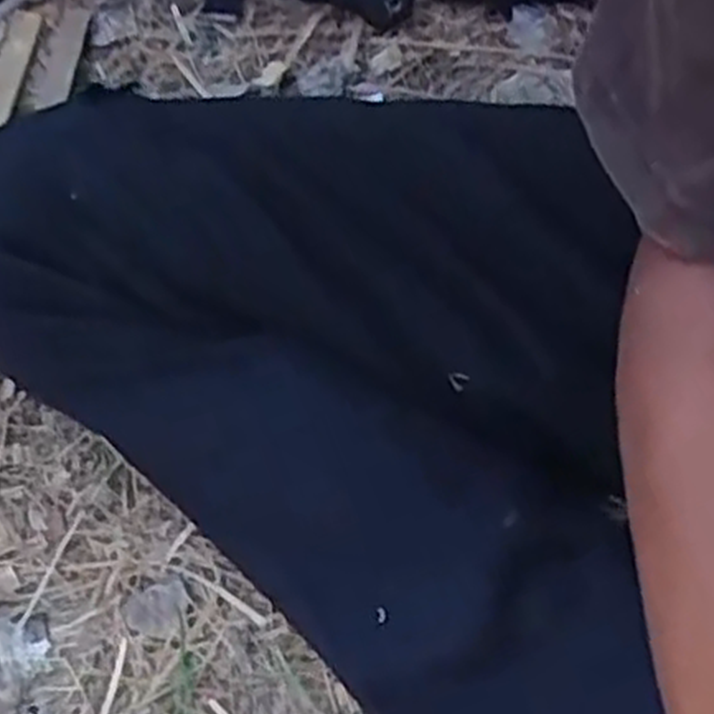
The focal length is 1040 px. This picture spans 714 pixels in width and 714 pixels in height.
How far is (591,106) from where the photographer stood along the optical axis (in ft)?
1.105

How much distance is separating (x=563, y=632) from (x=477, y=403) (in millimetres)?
97

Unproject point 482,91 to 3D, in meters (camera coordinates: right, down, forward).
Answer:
(0.075, -0.159, 0.618)

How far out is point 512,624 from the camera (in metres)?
0.429

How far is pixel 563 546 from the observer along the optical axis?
16.86 inches

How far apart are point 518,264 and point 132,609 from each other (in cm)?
23.3

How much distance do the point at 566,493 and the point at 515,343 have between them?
64 mm

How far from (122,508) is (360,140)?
209mm

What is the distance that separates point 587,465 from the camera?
0.429m

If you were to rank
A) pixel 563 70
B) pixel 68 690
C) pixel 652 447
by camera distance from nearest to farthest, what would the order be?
pixel 652 447, pixel 68 690, pixel 563 70

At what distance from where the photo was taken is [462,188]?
1.467 feet

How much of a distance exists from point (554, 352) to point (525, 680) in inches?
5.24

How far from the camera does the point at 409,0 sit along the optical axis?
0.628 meters

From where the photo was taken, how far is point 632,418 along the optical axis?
0.993ft

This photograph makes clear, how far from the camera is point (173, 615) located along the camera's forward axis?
470 mm

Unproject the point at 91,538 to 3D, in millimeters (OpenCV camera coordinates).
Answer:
(-124, 85, 487)

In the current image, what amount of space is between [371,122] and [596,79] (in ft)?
0.454

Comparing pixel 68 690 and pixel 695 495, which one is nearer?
pixel 695 495

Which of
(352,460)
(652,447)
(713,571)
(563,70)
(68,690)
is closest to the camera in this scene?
(713,571)

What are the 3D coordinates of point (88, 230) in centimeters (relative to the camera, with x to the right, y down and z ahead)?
(-10.7, -5.0, 40.9)

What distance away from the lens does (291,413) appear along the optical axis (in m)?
0.419

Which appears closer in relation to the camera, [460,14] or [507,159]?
[507,159]
